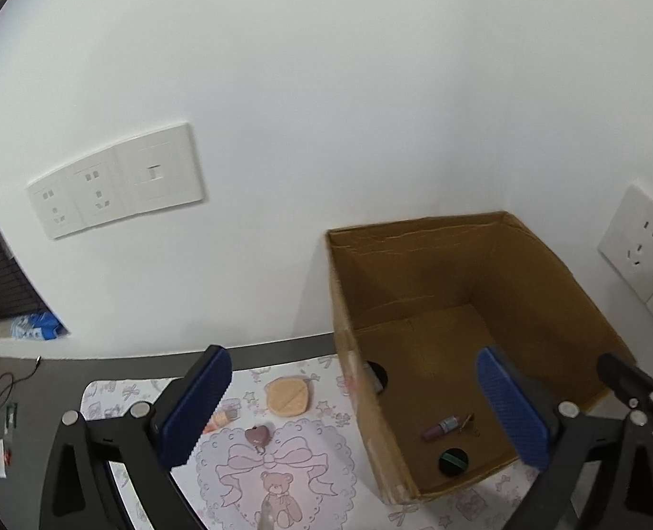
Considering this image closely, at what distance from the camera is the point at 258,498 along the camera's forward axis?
11.50 inches

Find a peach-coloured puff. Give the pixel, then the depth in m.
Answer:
[289,395], 0.396 m

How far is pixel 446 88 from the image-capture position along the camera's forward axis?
243 mm

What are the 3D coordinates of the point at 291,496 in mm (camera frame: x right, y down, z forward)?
(-55, 306, 296)

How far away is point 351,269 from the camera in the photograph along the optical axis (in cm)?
38.5

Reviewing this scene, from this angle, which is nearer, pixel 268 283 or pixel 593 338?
pixel 593 338

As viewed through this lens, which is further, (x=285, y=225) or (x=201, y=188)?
(x=285, y=225)

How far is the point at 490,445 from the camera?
30.2cm

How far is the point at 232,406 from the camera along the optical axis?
15.60 inches

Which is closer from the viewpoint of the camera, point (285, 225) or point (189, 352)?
point (285, 225)

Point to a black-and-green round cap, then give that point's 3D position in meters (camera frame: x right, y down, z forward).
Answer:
(452, 460), at (0.156, 0.256, 0.289)

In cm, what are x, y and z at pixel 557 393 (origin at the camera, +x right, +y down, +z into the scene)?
(31.5, 18.4, 28.2)

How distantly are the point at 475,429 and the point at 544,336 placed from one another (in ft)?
0.537

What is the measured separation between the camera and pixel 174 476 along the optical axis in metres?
0.305

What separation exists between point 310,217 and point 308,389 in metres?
0.256

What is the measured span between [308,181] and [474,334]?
1.226 feet

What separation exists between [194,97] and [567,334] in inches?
19.30

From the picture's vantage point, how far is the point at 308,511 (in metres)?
0.279

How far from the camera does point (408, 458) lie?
1.027ft
